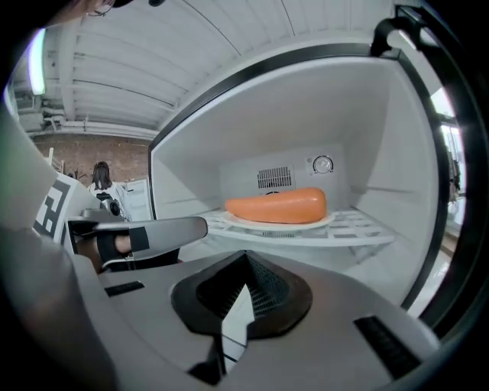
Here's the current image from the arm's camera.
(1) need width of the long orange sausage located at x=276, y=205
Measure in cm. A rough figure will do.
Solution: 4 centimetres wide.
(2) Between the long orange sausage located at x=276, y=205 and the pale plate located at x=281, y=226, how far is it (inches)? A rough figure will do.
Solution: Around 1 inch, point to point.
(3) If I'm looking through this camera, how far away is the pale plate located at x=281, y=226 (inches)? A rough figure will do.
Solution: That's 6 inches.
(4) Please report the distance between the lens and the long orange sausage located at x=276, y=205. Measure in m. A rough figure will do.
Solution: 0.15 metres or so.
